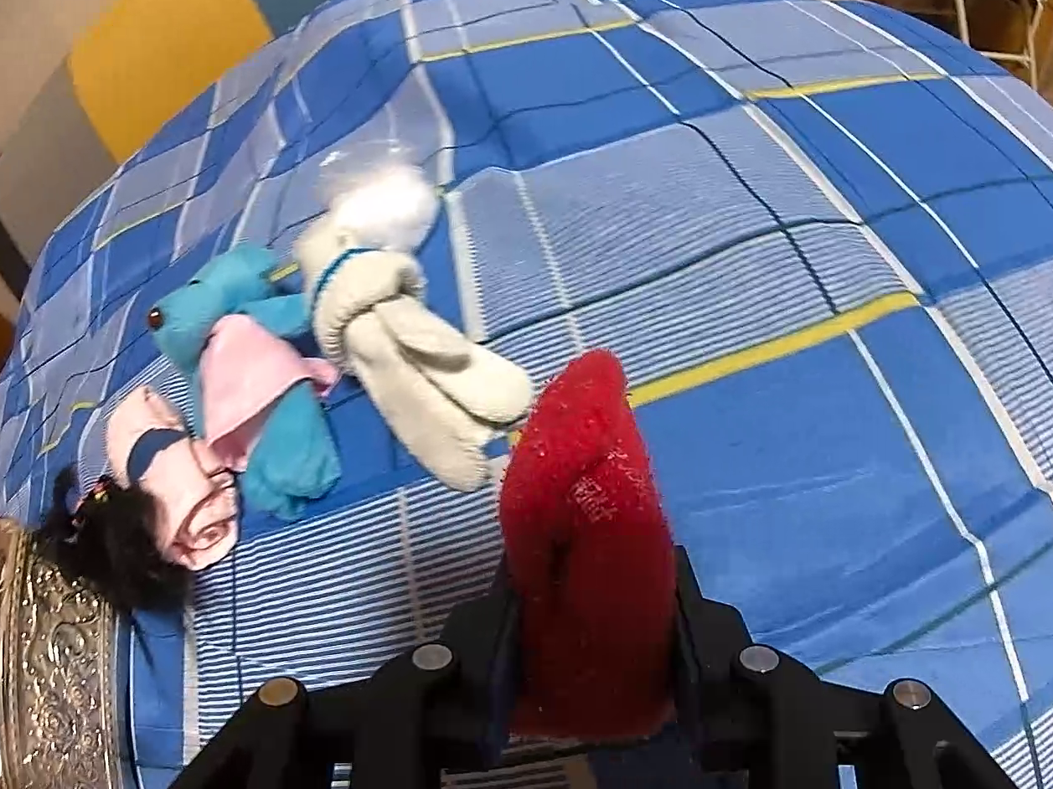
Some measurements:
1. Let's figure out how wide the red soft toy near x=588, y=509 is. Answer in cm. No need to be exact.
~3 cm
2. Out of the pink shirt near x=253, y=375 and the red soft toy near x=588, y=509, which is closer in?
The red soft toy
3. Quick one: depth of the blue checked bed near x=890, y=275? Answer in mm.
~175 mm
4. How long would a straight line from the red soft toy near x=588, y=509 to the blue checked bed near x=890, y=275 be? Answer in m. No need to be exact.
~0.16 m
